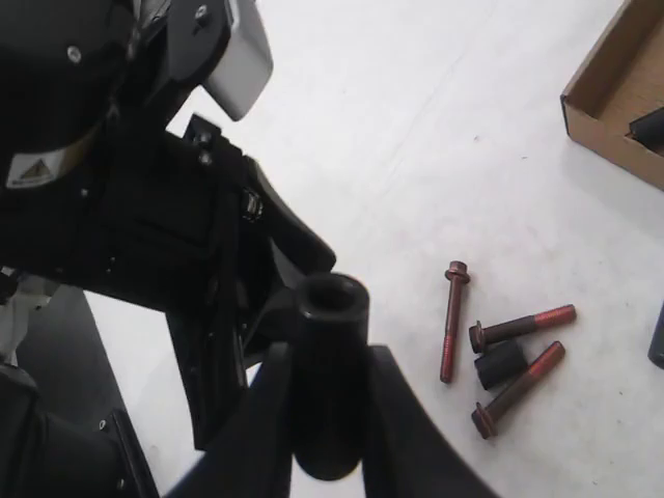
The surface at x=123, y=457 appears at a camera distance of 45.0 centimetres.
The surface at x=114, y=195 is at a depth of 19.0 centimetres.
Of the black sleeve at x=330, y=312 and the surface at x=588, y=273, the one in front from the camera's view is the black sleeve at x=330, y=312.
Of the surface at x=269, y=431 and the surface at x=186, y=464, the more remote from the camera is the surface at x=186, y=464.
